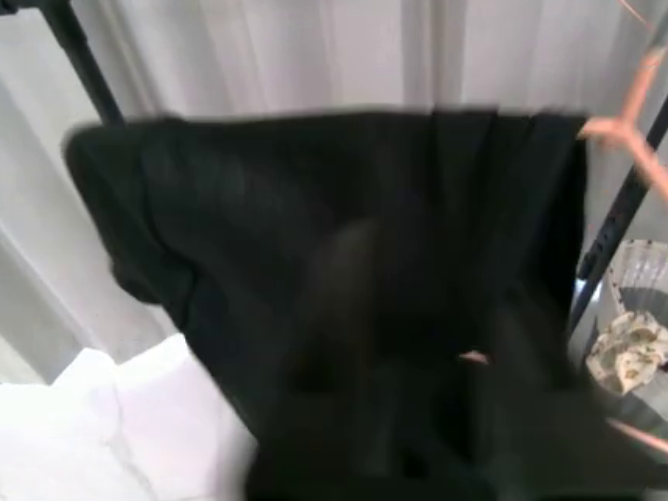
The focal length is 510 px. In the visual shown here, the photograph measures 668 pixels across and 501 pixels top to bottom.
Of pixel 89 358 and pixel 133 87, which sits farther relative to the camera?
pixel 89 358

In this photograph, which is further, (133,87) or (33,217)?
(33,217)

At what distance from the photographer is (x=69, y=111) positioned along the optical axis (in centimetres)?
100.5

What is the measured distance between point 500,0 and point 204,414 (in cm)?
117.2

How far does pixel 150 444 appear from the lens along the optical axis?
1292mm

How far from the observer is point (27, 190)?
116.3cm

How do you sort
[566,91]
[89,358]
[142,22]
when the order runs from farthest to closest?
[89,358] > [566,91] > [142,22]

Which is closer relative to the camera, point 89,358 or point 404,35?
point 404,35

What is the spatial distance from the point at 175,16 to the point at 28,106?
34.8 cm

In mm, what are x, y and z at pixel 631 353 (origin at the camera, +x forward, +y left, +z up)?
(807, -496, -173)

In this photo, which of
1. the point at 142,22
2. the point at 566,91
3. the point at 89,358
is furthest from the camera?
the point at 89,358

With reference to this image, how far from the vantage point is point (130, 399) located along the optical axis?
1.366m

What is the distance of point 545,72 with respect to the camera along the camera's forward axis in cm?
108.9

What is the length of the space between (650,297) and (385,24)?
0.823 meters

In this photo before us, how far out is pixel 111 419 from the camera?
1.338m

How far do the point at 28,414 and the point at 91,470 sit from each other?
0.248 m

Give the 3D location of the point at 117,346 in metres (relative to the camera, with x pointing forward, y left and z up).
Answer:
(1.465, 0.603, -0.269)

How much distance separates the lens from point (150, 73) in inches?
38.43

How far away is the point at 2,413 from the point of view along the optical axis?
1369mm

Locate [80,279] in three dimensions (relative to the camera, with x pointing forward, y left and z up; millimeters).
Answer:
(1431, 689, -79)

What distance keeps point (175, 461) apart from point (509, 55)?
1214mm

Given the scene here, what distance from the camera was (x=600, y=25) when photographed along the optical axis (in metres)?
0.992

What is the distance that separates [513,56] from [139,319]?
3.971 feet
